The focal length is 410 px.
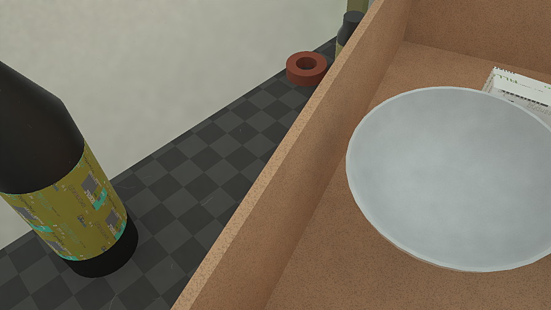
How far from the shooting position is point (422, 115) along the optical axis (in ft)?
1.28

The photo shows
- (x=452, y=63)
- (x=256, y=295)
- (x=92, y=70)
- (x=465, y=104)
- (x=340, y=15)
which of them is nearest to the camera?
(x=256, y=295)

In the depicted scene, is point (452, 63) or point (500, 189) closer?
point (500, 189)

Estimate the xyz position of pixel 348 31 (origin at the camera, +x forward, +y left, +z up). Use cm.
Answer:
(55.9, -10.0, 17.0)

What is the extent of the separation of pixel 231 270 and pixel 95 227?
0.552 ft

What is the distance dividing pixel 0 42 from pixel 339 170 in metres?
0.54

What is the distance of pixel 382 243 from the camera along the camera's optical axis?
428mm

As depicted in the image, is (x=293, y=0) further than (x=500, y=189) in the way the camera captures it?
Yes

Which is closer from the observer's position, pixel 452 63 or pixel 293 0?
pixel 452 63

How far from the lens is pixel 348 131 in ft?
1.59

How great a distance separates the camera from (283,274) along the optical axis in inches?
16.18

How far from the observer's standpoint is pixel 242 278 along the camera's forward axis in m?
0.29

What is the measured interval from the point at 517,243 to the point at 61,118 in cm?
36.2

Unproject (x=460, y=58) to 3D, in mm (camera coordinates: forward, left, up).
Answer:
(628, -286, 150)

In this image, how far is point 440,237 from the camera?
0.35 meters

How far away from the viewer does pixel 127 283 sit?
1.358 ft

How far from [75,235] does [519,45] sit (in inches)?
24.36

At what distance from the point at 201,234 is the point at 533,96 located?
0.35 metres

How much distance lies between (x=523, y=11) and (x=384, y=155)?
0.35 metres

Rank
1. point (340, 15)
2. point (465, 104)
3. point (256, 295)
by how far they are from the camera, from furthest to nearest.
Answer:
point (340, 15)
point (465, 104)
point (256, 295)

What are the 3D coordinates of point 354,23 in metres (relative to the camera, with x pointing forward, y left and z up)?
(0.547, -0.106, 0.178)

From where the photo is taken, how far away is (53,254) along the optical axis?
43.9 cm

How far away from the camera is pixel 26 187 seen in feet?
0.99
